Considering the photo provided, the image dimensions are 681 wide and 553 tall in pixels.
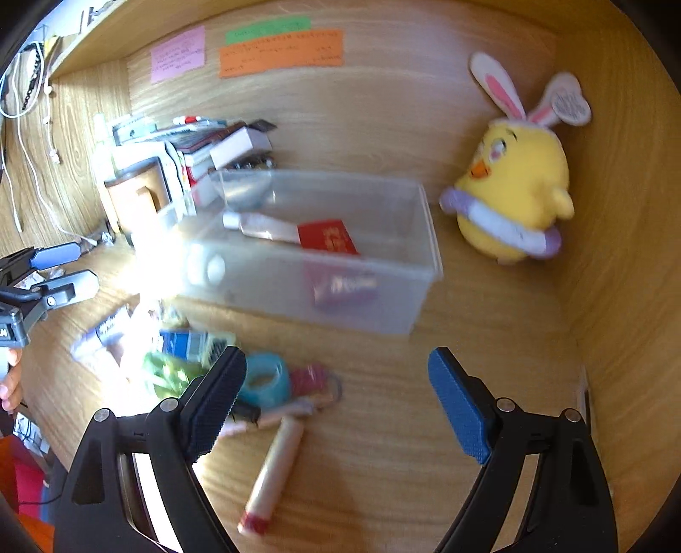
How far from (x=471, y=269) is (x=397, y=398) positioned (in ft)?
0.598

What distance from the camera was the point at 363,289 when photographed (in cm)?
17.7

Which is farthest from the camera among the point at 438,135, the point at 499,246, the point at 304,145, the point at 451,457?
the point at 304,145

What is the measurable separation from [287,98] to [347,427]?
1.392 ft

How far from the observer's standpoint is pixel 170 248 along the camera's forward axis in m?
0.185

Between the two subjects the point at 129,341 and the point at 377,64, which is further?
the point at 377,64

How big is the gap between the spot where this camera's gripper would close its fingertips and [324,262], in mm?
62

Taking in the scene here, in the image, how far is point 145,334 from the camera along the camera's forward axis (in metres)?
0.179

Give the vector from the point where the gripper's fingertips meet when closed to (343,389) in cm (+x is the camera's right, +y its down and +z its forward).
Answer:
(0.4, 3.9, 4.7)

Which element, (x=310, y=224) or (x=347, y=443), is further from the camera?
(x=310, y=224)

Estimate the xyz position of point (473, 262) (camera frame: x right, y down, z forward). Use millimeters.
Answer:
(163, -23, 285)

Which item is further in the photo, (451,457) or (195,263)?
(195,263)

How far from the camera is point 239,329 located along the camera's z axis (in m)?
0.214

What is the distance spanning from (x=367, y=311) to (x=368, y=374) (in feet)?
0.154

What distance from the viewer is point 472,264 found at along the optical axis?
0.925 ft

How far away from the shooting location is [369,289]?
0.176 m

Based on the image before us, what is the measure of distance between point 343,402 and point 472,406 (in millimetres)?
117

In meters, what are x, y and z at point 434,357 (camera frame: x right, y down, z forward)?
(0.041, 0.031, 0.101)

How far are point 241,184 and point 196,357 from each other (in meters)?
0.224

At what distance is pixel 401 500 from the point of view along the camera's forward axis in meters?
0.115

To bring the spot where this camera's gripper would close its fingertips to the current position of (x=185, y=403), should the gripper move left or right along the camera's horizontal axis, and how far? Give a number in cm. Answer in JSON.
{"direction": "left", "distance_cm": 4.8}

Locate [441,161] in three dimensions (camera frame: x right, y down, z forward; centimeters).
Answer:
(15.8, -18.2, 34.4)

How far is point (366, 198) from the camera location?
0.955ft

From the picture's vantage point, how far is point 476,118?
0.283 metres

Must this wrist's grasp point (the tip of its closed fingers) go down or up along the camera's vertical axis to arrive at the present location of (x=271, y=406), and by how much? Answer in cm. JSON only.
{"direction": "down", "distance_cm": 4.3}

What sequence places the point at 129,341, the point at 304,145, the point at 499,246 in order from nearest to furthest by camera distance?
the point at 129,341
the point at 499,246
the point at 304,145

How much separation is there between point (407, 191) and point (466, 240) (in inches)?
4.46
